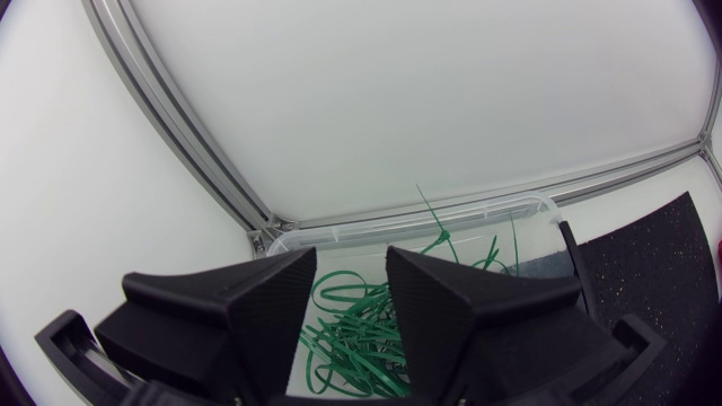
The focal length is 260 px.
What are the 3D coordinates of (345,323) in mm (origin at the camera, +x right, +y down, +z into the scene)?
(-5, 141, 231)

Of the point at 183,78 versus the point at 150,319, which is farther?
the point at 183,78

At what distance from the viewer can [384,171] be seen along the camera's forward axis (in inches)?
14.18

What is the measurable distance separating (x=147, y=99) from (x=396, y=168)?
1.117ft

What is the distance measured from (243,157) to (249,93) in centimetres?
10.9

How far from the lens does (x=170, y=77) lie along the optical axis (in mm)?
243

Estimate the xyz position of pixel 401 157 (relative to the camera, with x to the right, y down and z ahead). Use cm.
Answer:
(6.8, -3.6, 33.9)

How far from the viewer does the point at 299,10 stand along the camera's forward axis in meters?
0.20

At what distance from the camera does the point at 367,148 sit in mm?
330

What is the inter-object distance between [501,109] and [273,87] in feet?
0.91

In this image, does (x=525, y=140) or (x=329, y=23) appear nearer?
(x=329, y=23)

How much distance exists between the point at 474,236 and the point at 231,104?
1.300 ft

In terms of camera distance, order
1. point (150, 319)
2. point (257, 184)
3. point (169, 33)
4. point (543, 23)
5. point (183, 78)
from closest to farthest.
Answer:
point (150, 319)
point (543, 23)
point (169, 33)
point (183, 78)
point (257, 184)

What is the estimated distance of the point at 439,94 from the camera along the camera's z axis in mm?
266

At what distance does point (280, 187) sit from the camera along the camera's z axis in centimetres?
39.2

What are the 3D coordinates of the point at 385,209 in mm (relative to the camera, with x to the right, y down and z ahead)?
(57, 42, 419)

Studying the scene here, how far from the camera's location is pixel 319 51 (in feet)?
0.77

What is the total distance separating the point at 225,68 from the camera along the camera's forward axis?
0.801 feet

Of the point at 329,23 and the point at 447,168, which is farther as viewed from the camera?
the point at 447,168

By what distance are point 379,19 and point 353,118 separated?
0.12m

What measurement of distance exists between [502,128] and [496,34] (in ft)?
0.43

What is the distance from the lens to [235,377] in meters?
0.04

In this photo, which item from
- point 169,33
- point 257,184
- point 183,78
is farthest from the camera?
point 257,184
